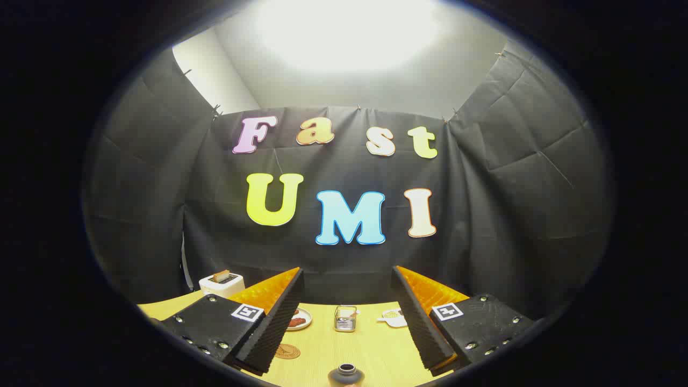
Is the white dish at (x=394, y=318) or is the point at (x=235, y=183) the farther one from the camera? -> The point at (x=235, y=183) sits farther back.
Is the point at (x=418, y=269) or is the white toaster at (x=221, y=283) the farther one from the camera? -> The point at (x=418, y=269) sits farther back.
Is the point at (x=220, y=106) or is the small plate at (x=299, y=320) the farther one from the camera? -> The point at (x=220, y=106) sits farther back.
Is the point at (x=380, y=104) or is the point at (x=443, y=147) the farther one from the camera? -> The point at (x=380, y=104) sits farther back.
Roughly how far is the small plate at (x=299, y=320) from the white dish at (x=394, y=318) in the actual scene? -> I'd say 35.9 cm.
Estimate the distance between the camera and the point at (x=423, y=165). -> That's 92.1 cm.
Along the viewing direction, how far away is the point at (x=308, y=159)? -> Somewhere near 91.4 cm.
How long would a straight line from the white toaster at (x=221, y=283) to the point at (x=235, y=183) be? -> Just about 65.9 cm.
